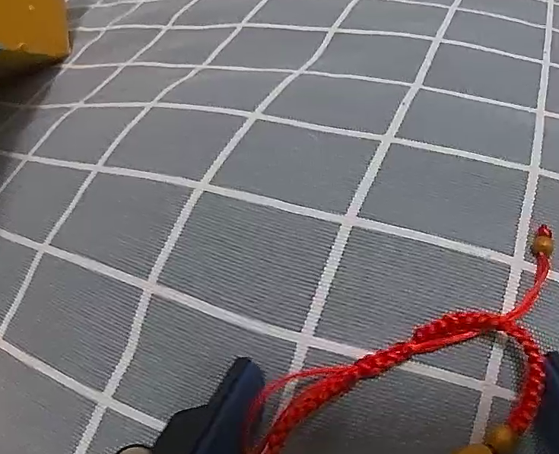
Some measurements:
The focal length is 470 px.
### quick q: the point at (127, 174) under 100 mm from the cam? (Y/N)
N

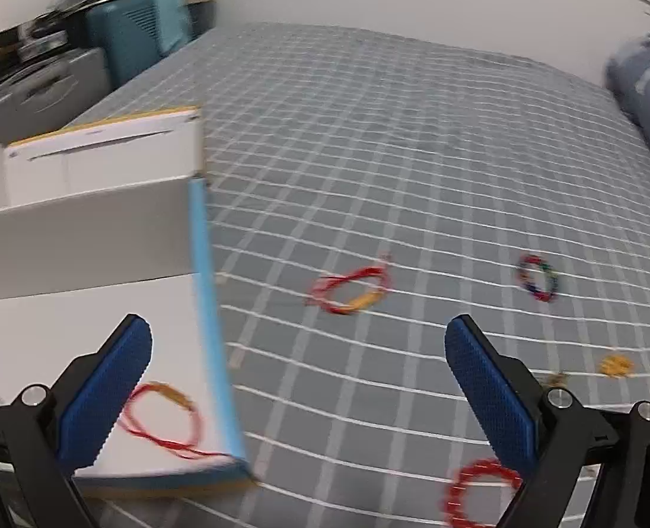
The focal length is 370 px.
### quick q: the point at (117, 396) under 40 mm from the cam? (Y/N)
N

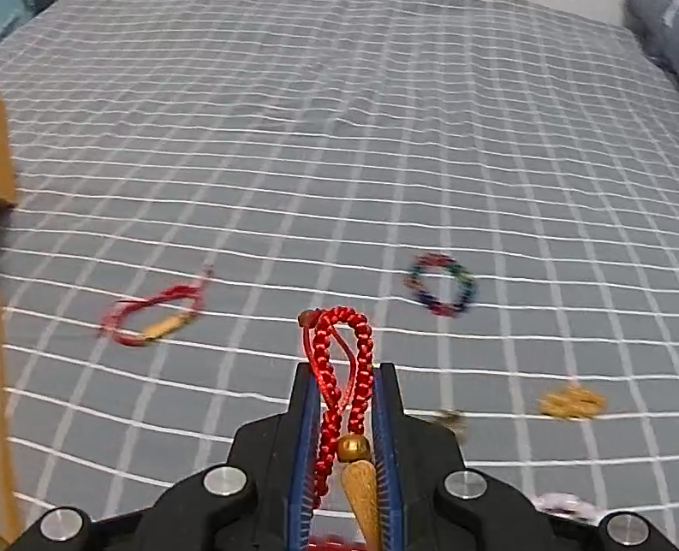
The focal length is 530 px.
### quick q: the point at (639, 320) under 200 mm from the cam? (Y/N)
N

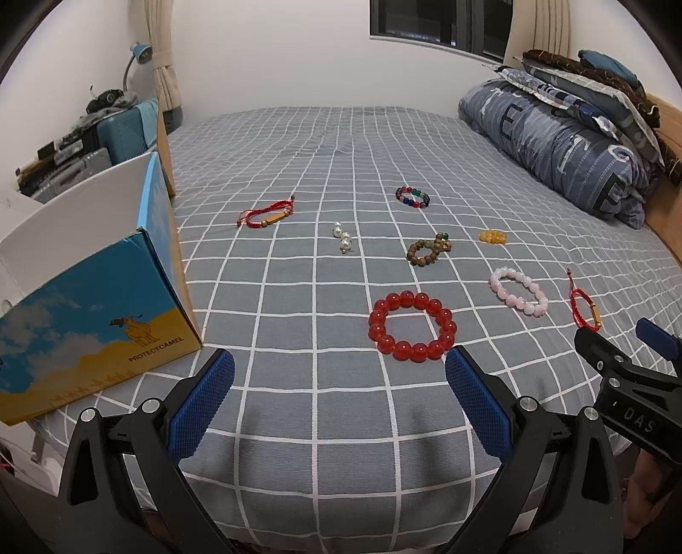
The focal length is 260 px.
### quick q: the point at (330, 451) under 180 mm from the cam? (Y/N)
Y

